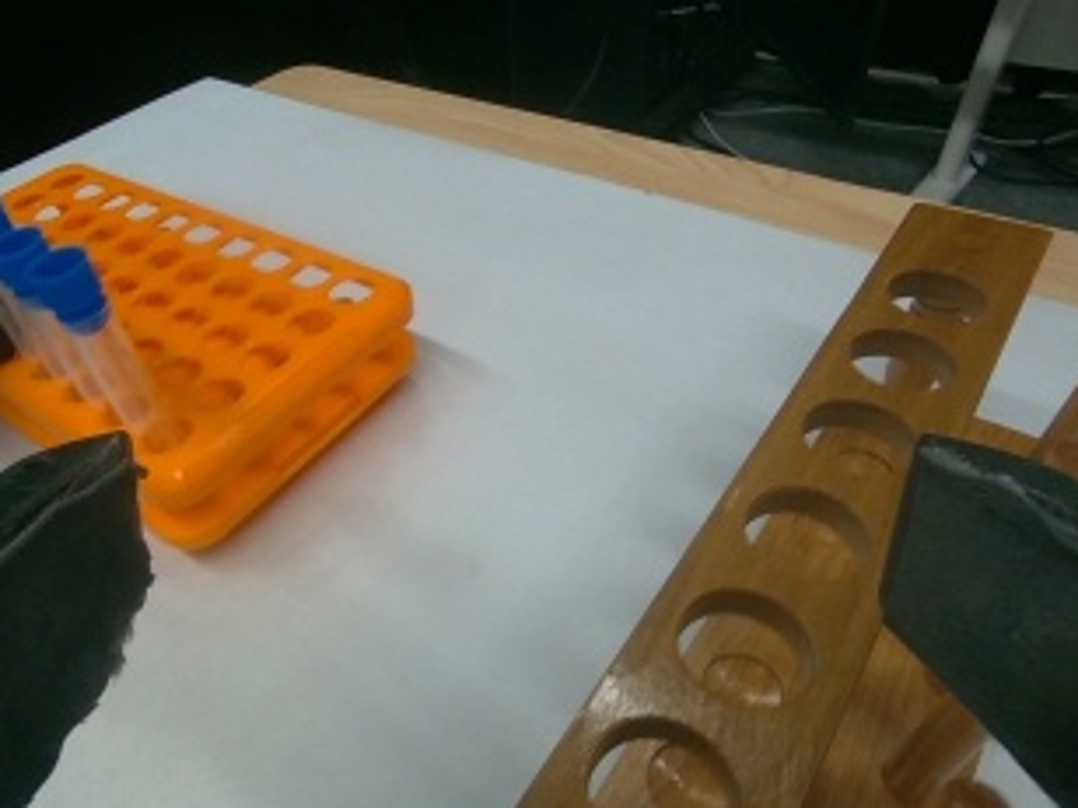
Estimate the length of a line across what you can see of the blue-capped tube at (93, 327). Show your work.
True span ~ 5.8 cm
Edge pixels: (50, 252), (149, 425)
Span in the image = sqrt((149 - 50)**2 + (425 - 252)**2) = 199 px
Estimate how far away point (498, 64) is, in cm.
150.8
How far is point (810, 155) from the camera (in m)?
1.66
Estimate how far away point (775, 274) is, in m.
0.35
